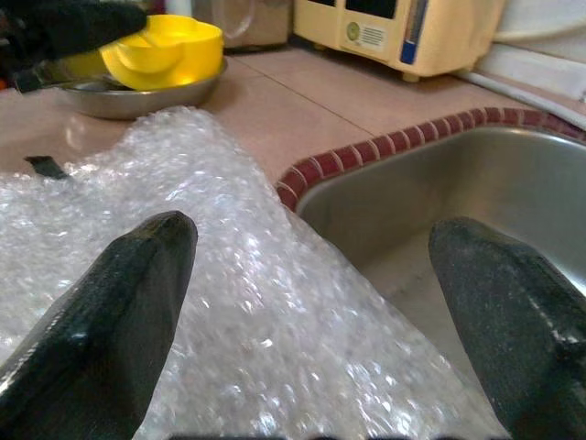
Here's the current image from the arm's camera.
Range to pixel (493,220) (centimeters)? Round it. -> 40 cm
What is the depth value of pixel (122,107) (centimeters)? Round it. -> 29 cm
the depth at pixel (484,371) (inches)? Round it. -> 3 in
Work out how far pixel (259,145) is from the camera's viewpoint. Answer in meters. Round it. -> 0.28 m
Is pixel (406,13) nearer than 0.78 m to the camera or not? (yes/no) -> yes
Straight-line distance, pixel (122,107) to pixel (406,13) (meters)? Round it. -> 0.27 m
